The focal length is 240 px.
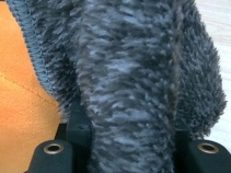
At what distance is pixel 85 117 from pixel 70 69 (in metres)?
0.019

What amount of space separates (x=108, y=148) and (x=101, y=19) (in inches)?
1.47

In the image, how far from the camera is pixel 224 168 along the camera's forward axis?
64mm

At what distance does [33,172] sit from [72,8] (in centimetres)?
5.0

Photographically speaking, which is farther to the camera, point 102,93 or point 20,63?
point 20,63

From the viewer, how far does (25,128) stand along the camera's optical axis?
0.315 ft

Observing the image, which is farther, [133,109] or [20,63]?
[20,63]

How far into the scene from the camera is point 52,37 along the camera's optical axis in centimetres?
8.0

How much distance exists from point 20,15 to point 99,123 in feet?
0.144

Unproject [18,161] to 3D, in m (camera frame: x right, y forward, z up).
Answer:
(-0.044, 0.102, -0.034)

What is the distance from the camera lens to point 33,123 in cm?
9.6

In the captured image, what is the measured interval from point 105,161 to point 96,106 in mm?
16

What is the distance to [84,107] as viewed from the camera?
0.079 meters

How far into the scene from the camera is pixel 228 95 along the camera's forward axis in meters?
0.211

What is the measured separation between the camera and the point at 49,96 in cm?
9.5

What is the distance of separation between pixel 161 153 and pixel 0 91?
69 mm

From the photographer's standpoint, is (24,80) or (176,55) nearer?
(176,55)

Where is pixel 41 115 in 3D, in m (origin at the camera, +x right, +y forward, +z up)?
(-0.031, 0.096, -0.012)

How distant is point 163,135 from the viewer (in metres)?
0.071

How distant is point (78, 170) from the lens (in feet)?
0.251

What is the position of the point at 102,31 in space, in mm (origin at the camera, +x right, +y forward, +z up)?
(-4, 69, 16)
